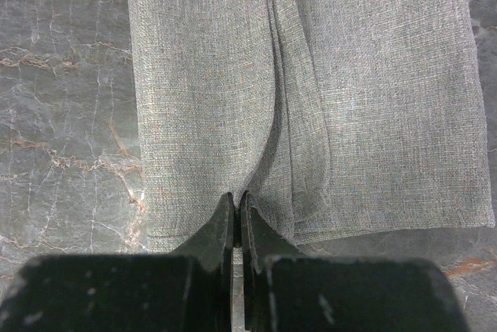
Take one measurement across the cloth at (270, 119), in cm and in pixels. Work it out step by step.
True span ≈ 16.9 cm
Endpoints: (138, 126), (482, 109)
Span in pixels = sqrt((482 - 138)^2 + (126 - 109)^2) = 344 px
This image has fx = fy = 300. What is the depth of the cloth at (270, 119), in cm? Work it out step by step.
Distance = focal length * true span / span in pixels = 300 * 16.9 / 344 = 14.7 cm
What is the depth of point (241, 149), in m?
0.154
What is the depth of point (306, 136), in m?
0.152
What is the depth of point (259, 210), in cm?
15.0
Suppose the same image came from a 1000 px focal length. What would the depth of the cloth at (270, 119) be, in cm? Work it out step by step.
Distance = focal length * true span / span in pixels = 1000 * 16.9 / 344 = 49.1 cm
